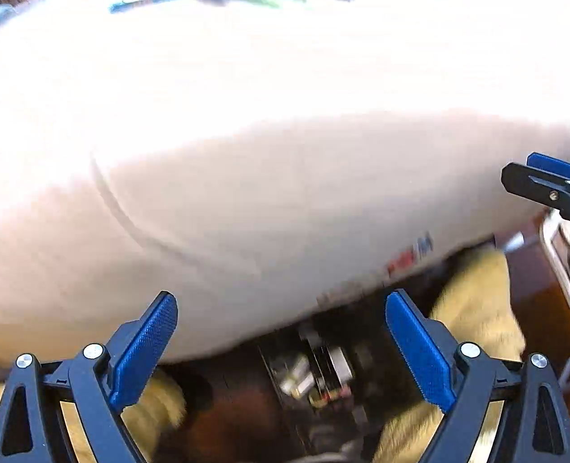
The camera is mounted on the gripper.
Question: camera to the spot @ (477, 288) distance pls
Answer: 0.449 m

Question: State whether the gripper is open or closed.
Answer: The gripper is open.

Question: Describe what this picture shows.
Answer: A gripper with blue-padded black fingers is in front of a large white, cloth-like surface, with fuzzy yellowish material and a dark area holding small blurry items below it.

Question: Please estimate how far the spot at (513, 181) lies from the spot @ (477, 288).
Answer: 0.438 m

